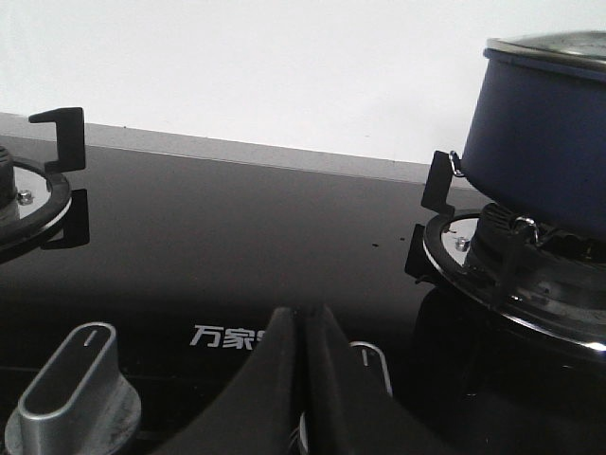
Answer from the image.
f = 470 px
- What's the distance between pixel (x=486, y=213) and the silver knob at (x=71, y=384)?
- 26.8 cm.
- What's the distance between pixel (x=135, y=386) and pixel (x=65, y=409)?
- 7.1 cm.
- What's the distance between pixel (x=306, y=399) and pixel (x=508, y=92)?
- 23.8 cm.
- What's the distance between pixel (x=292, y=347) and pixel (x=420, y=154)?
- 52.3 cm.
